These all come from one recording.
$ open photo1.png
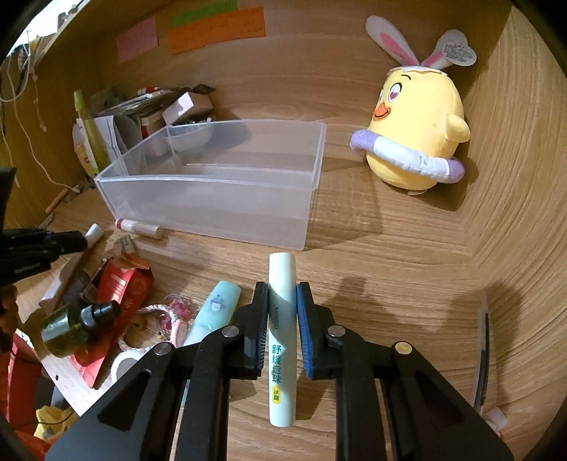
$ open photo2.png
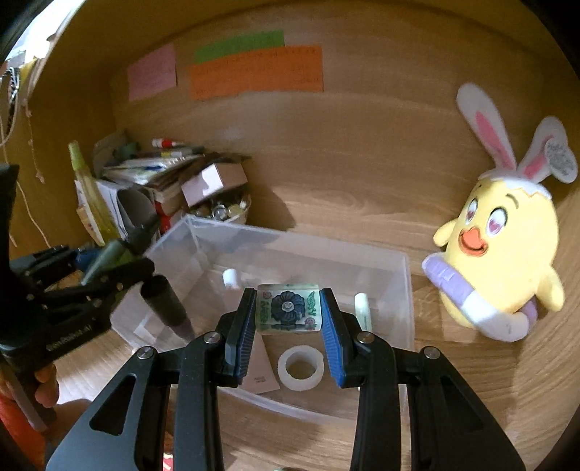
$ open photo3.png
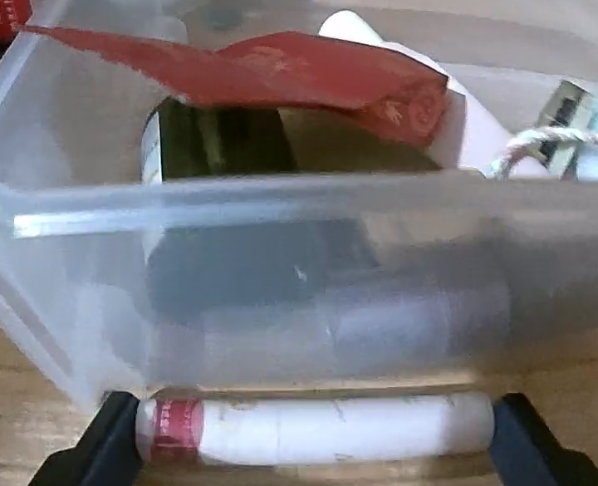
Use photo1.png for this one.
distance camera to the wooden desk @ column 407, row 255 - 192 mm
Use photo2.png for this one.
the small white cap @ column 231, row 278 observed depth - 249 mm
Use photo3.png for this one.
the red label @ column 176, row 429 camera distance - 104 mm
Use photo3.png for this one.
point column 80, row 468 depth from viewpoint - 79 mm
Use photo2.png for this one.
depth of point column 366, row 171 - 274 mm
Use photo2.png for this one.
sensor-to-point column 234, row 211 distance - 303 mm
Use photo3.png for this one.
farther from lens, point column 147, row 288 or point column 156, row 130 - point column 156, row 130
